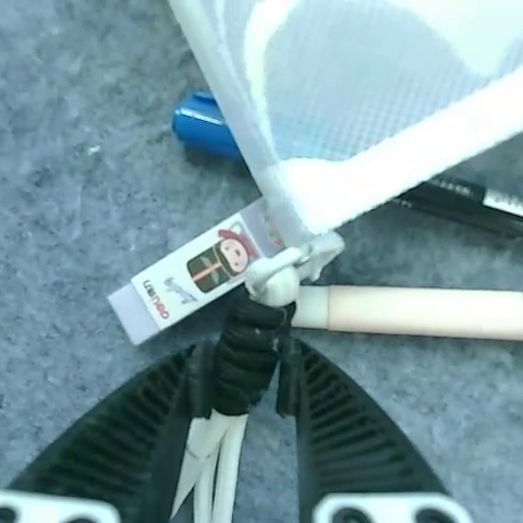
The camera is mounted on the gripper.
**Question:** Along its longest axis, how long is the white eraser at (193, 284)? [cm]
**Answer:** 4.7 centimeters

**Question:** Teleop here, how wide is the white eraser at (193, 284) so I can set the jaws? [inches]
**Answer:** 0.6 inches

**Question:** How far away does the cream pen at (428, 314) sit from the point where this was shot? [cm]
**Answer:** 12.4 centimeters

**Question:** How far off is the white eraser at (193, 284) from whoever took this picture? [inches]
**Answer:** 5.0 inches

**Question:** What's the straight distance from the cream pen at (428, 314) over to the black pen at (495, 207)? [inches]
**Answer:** 1.2 inches

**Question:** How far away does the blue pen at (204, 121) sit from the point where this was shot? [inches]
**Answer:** 5.0 inches

